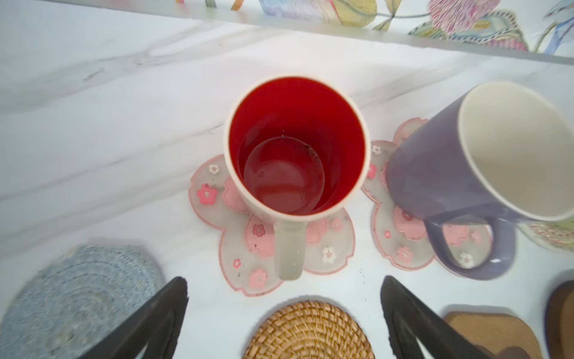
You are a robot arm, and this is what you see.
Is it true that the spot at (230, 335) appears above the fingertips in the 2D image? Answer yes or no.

No

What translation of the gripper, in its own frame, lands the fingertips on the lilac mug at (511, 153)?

Right 179 millimeters / up 31 millimeters / forward 84 millimeters

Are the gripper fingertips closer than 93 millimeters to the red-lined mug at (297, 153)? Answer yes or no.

No

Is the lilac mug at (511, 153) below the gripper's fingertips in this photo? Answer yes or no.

No

